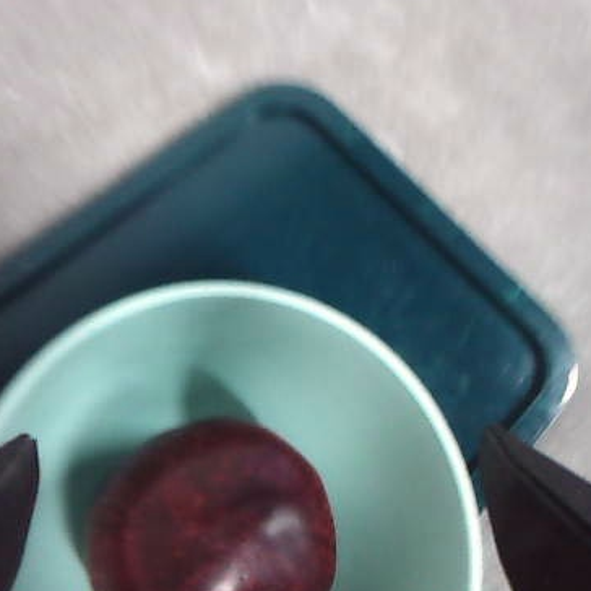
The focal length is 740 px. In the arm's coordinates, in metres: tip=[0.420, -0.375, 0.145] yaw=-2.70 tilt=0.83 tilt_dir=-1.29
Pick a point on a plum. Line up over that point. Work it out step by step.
Plum: pixel (213, 541)
Going straight down, the gripper lands at: (227, 504)
Offset right in the image ≈ -0.003 m
Offset up in the image ≈ -0.008 m
Image right, in the arm's axes = (cos(yaw), sin(yaw)) = (cos(-2.70), sin(-2.70)) = (-0.904, -0.427)
Image up, in the arm's axes = (-sin(yaw), cos(yaw)) = (0.427, -0.904)
Move = offset right × image right + offset up × image up = -0.003 × (-0.904, -0.427) + (-0.008) × (0.427, -0.904) = (-0.001, 0.009) m
Goal = tip + move = (0.420, -0.375) + (-0.001, 0.009) = (0.419, -0.366) m
Length of the move = √((-0.001)² + 0.009²) = 0.009 m
Lined up before the move (within 0.02 m)? 0.009 < 0.02, so yes
